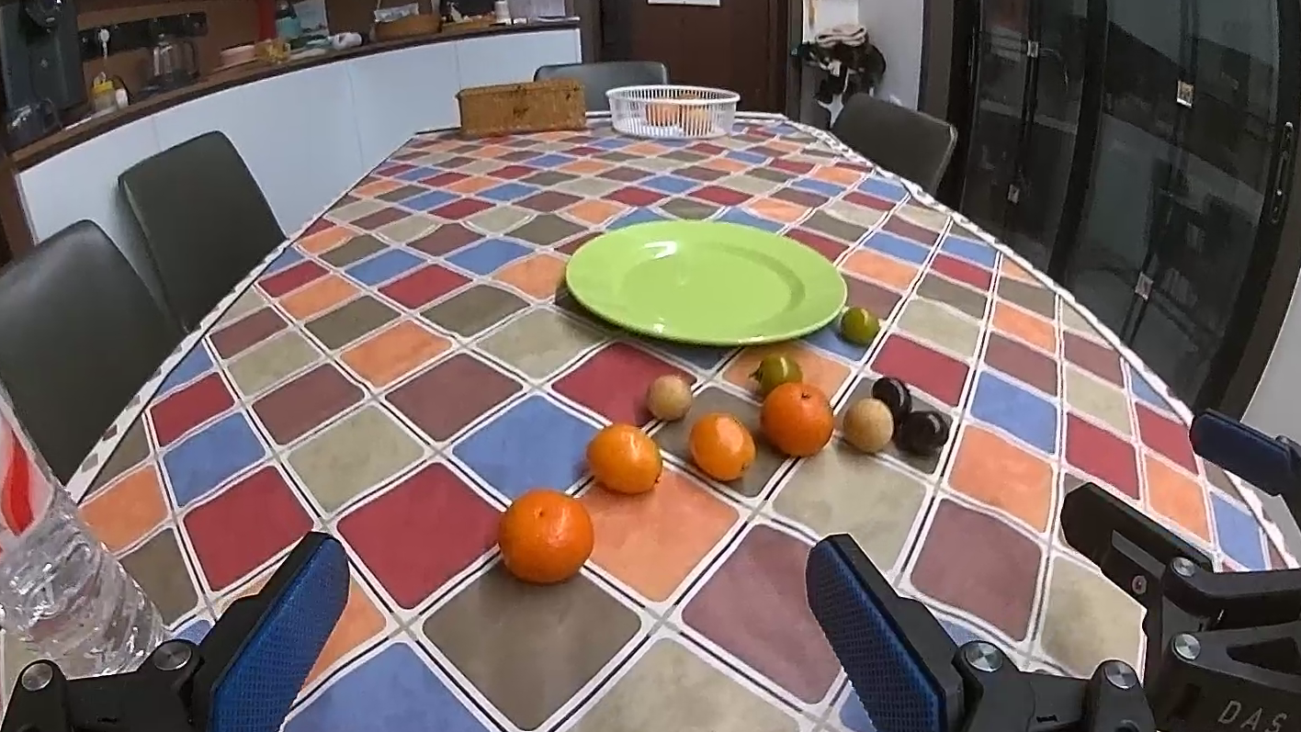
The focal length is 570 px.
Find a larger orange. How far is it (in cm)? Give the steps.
Pixel: (545, 539)
Endpoints: (498, 536), (593, 536)
Apparent size = 593 - 498 = 95 px
Real size ≈ 3.8 cm
Distance from the camera = focal length · real size / apparent size = 570 · 3.8 / 95 = 22.8 cm
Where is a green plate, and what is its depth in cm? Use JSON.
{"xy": [683, 282], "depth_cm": 44.3}
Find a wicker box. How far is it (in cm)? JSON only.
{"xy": [529, 104], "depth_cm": 102.1}
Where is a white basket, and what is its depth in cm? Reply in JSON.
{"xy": [647, 112], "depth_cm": 91.6}
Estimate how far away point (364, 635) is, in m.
0.208
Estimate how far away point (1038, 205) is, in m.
1.259
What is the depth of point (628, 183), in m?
0.705
